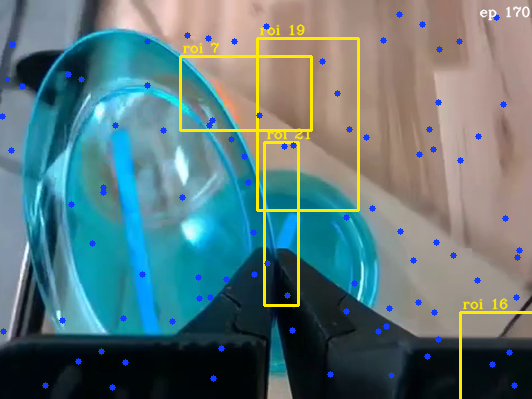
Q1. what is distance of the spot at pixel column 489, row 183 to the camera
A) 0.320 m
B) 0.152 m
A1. A

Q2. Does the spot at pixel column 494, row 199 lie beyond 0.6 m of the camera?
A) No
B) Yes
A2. A

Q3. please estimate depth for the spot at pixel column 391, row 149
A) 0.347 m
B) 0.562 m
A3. A

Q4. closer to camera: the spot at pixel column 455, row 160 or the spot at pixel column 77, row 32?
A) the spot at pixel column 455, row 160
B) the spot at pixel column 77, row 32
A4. A

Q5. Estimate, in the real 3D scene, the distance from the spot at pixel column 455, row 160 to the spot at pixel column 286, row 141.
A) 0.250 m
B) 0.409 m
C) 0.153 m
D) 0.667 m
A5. C

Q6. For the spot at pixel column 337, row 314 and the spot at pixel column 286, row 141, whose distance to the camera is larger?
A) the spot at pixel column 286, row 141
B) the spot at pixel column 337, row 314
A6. A

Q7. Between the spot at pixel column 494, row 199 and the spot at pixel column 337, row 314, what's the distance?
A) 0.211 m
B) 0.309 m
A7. B

